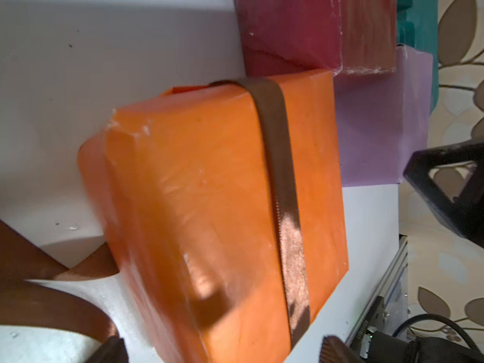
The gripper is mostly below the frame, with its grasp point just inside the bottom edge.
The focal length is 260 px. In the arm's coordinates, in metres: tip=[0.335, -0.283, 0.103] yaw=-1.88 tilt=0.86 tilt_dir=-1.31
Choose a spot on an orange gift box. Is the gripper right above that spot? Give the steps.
Orange gift box: at (173, 165)
Spot straight below the gripper: (207, 338)
Gap right in the picture ≈ -0.015 m
Gap up in the picture ≈ 0.063 m
Picture right, in the arm's axes = (cos(yaw), sin(yaw)) = (cos(-1.88), sin(-1.88)) = (-0.304, -0.953)
Picture up, in the arm's axes = (-sin(yaw), cos(yaw)) = (0.953, -0.304)
Move = gap right × picture right + gap up × picture up = -0.015 × (-0.304, -0.953) + 0.063 × (0.953, -0.304) = (0.065, -0.005) m
Goal = tip + move = (0.335, -0.283) + (0.065, -0.005) = (0.400, -0.288) m
Length of the move = √(0.065² + (-0.005)²) = 0.065 m
Lined up (within 0.02 m)? 0.065 ≥ 0.02, so no
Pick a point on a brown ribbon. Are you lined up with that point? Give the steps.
Brown ribbon: at (262, 87)
Spot straight below the gripper: (207, 338)
Gap right in the picture ≈ 0.027 m
Gap up in the picture ≈ 0.097 m
Picture right, in the arm's axes = (cos(yaw), sin(yaw)) = (cos(-1.88), sin(-1.88)) = (-0.304, -0.953)
Picture up, in the arm's axes = (-sin(yaw), cos(yaw)) = (0.953, -0.304)
Move = gap right × picture right + gap up × picture up = 0.027 × (-0.304, -0.953) + 0.097 × (0.953, -0.304) = (0.084, -0.055) m
Goal = tip + move = (0.335, -0.283) + (0.084, -0.055) = (0.419, -0.338) m
Length of the move = √(0.084² + (-0.055)²) = 0.100 m
Lined up (within 0.02 m)? 0.100 ≥ 0.02, so no
